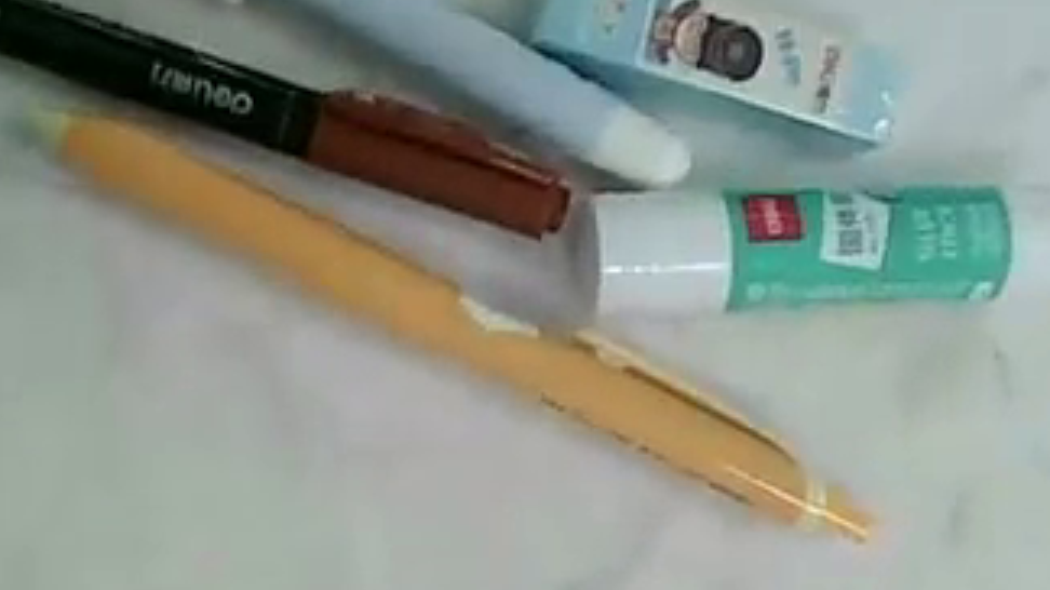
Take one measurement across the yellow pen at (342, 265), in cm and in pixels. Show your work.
Actual size ≈ 15.6 cm
Endpoints: (36, 120), (871, 515)
Size in pixels = sqrt((871 - 36)^2 + (515 - 120)^2) = 924 px
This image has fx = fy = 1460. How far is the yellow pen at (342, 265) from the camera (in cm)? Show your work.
Depth = focal length * actual size / size in pixels = 1460 * 15.6 / 924 = 24.6 cm
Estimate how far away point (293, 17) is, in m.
0.24
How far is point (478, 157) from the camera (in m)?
0.24
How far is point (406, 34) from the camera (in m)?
0.24
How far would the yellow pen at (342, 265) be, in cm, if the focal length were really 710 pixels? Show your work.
Depth = focal length * actual size / size in pixels = 710 * 15.6 / 924 = 12.0 cm
